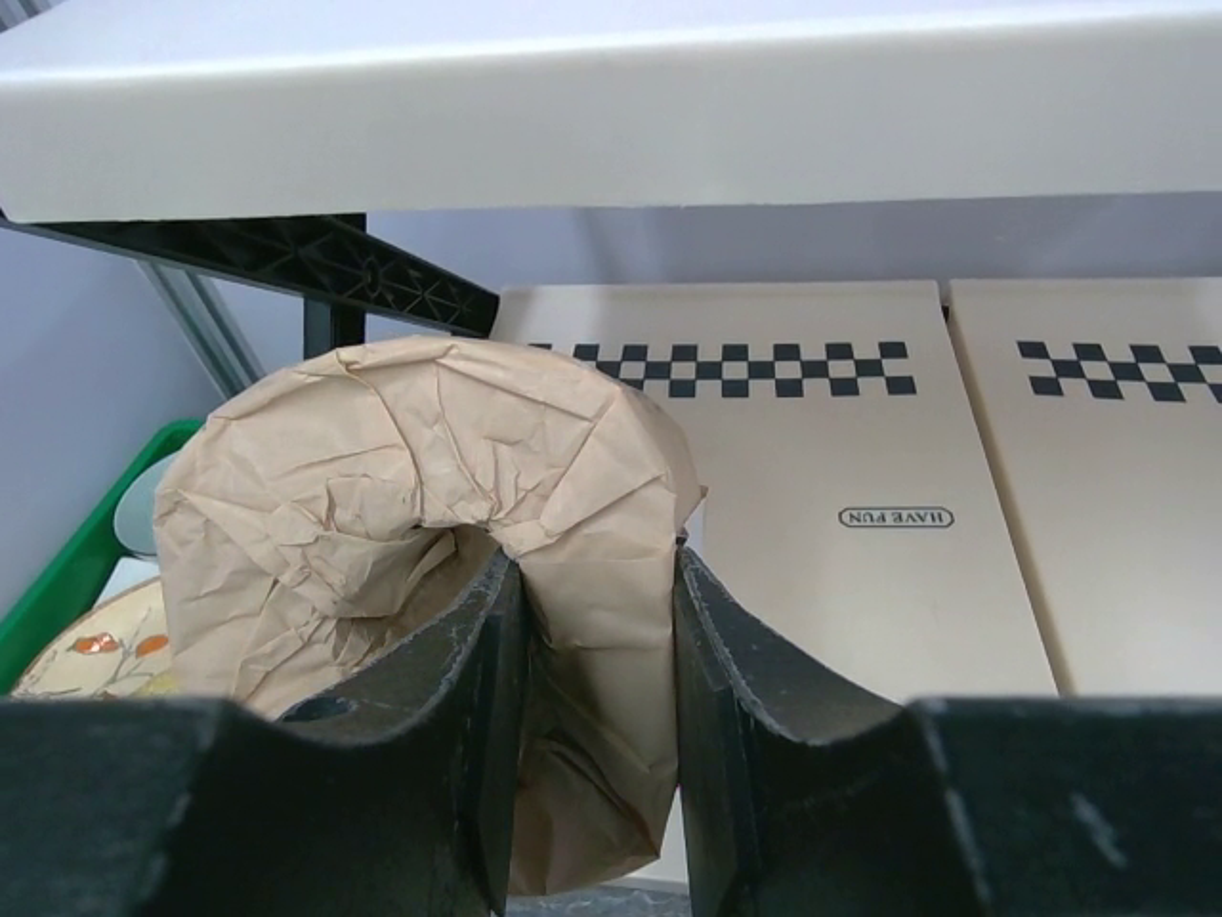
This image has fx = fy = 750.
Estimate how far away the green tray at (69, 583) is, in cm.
55.1
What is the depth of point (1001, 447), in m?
0.31
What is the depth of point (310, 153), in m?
0.10
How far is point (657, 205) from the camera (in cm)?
10.2
